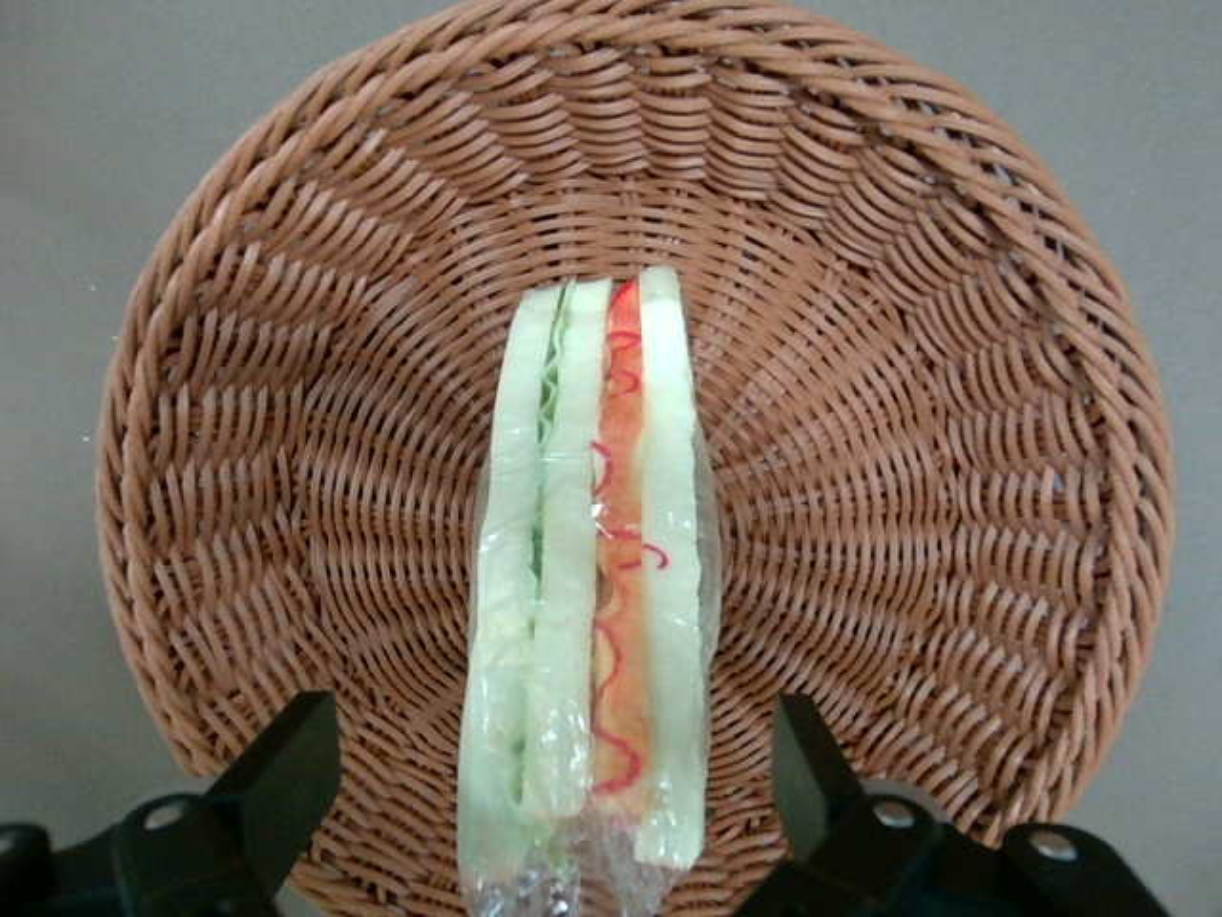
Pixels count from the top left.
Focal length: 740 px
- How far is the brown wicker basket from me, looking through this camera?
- Roughly 9.2 inches from the viewpoint.
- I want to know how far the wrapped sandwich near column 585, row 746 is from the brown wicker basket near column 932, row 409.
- Somewhere around 6.3 inches.
